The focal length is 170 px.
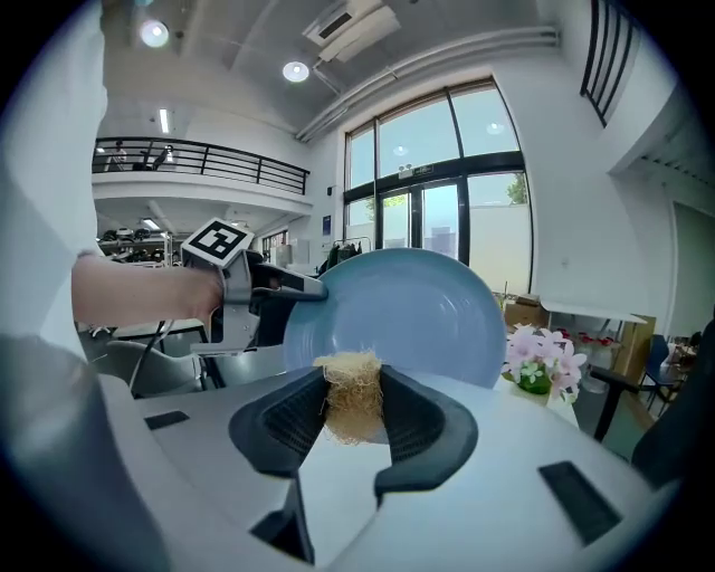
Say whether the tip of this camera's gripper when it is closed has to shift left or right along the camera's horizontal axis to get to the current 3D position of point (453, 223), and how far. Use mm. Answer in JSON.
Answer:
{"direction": "right", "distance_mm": 1520}

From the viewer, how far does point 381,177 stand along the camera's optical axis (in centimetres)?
303.8

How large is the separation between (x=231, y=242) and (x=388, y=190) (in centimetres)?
338.5

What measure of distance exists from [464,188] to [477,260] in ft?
3.692

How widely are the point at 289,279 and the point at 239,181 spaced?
4121 millimetres

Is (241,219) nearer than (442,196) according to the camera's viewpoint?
No

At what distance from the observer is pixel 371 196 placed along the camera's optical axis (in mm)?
3202

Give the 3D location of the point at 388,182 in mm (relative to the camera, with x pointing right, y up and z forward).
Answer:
(642, 1899, 2885)

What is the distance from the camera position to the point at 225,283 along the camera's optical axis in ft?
0.489

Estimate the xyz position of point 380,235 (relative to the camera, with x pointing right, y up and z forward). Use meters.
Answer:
(0.505, 0.924, 3.169)

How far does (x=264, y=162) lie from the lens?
3.277 m

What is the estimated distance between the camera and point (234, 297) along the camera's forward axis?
0.152m

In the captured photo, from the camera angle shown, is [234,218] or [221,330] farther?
[234,218]

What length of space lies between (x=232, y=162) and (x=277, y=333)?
4.547 metres

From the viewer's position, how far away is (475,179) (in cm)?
198.5

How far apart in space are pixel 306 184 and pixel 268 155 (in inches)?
49.97

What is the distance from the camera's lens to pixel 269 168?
340.3 centimetres

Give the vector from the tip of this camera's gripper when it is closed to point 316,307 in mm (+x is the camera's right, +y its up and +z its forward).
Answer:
(-46, 18, 127)

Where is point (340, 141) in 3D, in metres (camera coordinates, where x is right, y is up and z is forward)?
(-0.342, 3.442, 3.378)

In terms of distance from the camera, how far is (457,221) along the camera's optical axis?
2239 millimetres

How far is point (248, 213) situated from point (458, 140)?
5.281 m

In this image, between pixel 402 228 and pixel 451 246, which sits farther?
pixel 402 228

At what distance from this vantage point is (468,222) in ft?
6.944

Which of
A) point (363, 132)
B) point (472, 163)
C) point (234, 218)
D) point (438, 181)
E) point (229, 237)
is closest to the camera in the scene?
point (229, 237)

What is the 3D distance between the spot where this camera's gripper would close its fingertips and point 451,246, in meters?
2.755

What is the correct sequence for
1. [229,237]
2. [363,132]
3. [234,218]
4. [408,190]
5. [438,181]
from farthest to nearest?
[234,218] → [363,132] → [408,190] → [438,181] → [229,237]
